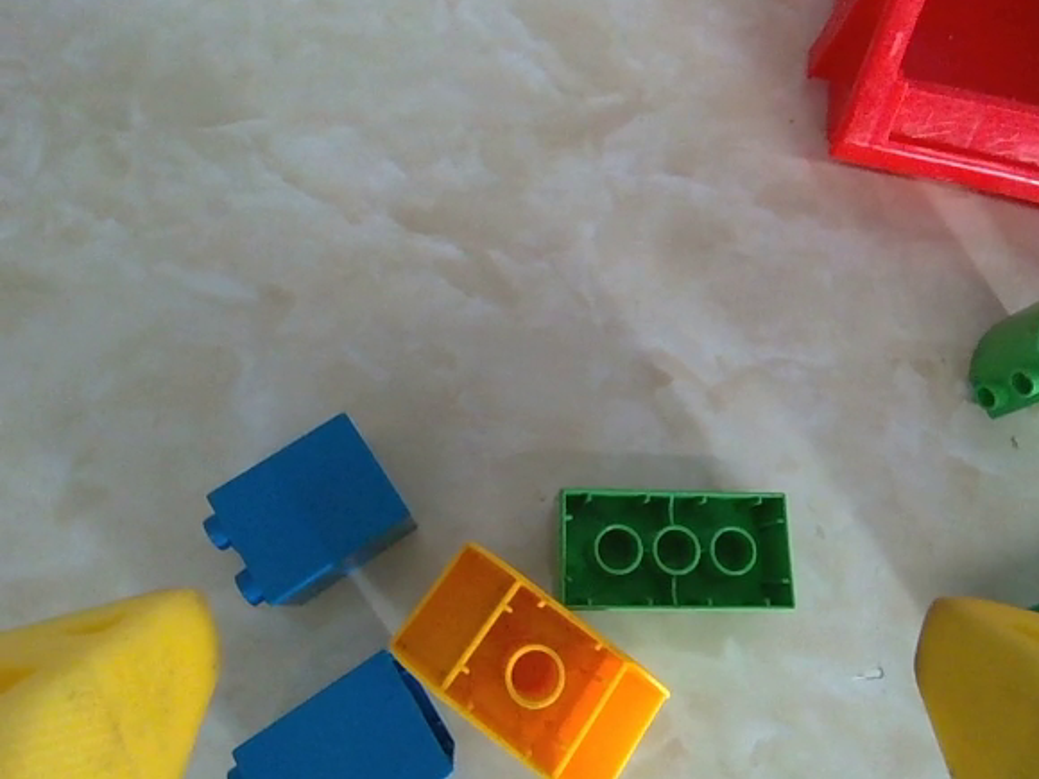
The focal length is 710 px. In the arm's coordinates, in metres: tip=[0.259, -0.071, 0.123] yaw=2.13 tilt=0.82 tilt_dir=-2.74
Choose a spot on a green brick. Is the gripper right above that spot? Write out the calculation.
Green brick: at (672, 550)
Spot straight below the gripper: (514, 630)
Offset right in the image ≈ 0.045 m
Offset up in the image ≈ 0.021 m
Image right, in the arm's axes = (cos(yaw), sin(yaw)) = (cos(2.13), sin(2.13)) = (-0.531, 0.848)
Image up, in the arm's axes = (-sin(yaw), cos(yaw)) = (-0.848, -0.531)
Move = offset right × image right + offset up × image up = 0.045 × (-0.531, 0.848) + 0.021 × (-0.848, -0.531) = (-0.042, 0.027) m
New position = tip + move = (0.259, -0.071) + (-0.042, 0.027) = (0.217, -0.044) m
Length of the move = √((-0.042)² + 0.027²) = 0.050 m
Lined up (within 0.02 m)? 0.050 ≥ 0.02, so no
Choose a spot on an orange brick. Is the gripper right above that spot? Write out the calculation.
Orange brick: at (531, 686)
Spot straight below the gripper: (514, 630)
Offset right in the image ≈ 0.004 m
Offset up in the image ≈ -0.012 m
Image right, in the arm's axes = (cos(yaw), sin(yaw)) = (cos(2.13), sin(2.13)) = (-0.531, 0.848)
Image up, in the arm's axes = (-sin(yaw), cos(yaw)) = (-0.848, -0.531)
Move = offset right × image right + offset up × image up = 0.004 × (-0.531, 0.848) + (-0.012) × (-0.848, -0.531) = (0.008, 0.010) m
New position = tip + move = (0.259, -0.071) + (0.008, 0.010) = (0.267, -0.061) m
Length of the move = √(0.008² + 0.010²) = 0.013 m
Lined up (within 0.02 m)? 0.013 < 0.02, so yes
